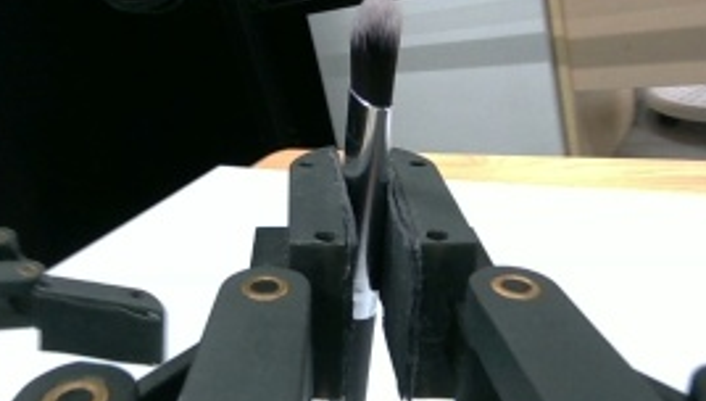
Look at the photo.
depth order the makeup brush near (372,43) vs the point at (515,96) - farther: The point at (515,96).
the point at (428,215) depth from viewpoint: 0.3 ft.
the point at (48,141) range from camera: 4.3 ft.
the point at (607,309) vs the point at (80,40) closest: The point at (607,309).
estimated 3D distance, the point at (80,40) to the makeup brush near (372,43): 4.8 ft.
